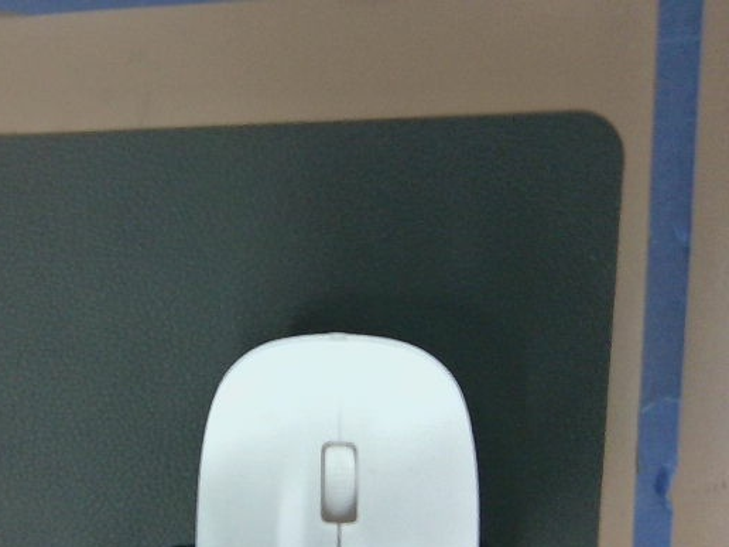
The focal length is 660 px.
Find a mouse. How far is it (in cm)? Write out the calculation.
Location: (338, 508)
Edge pixels: (197, 506), (476, 506)
Size in pixels = 476 - 197 = 279 px
Real size ≈ 5.9 cm
Distance from the camera = focal length · real size / size in pixels = 660 · 5.9 / 279 = 14.0 cm
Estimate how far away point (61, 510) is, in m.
0.171
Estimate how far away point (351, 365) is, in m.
0.138
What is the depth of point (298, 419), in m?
0.137
